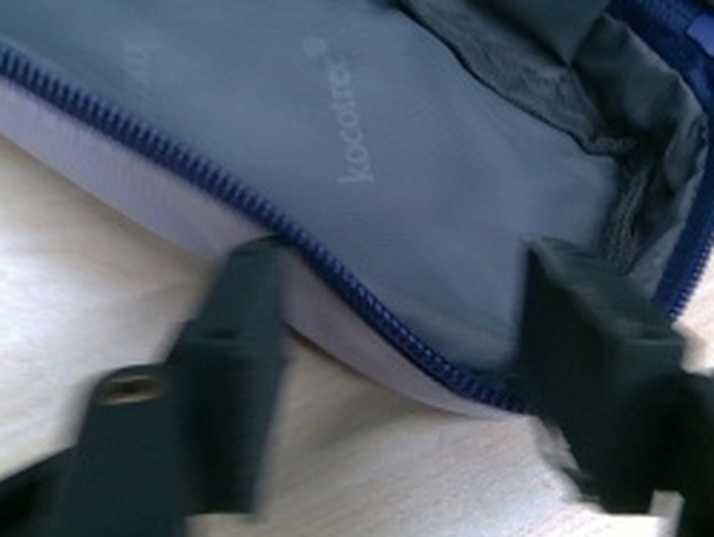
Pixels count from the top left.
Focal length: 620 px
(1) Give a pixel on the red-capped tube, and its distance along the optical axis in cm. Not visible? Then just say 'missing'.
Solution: missing
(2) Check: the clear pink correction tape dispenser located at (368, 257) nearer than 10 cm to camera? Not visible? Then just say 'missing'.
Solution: missing
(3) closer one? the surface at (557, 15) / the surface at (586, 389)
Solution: the surface at (586, 389)
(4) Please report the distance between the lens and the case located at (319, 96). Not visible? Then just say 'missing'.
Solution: 16.7 cm
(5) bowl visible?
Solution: no
